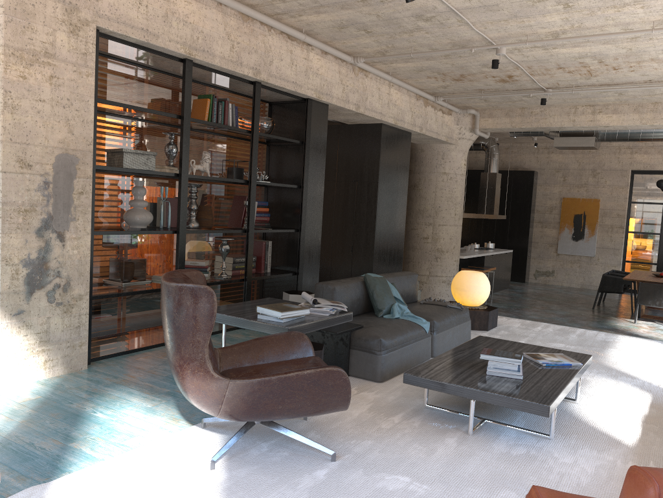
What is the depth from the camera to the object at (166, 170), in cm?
521.5
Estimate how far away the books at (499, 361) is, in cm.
385.9
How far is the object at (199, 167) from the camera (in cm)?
587.8
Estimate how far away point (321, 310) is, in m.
4.28
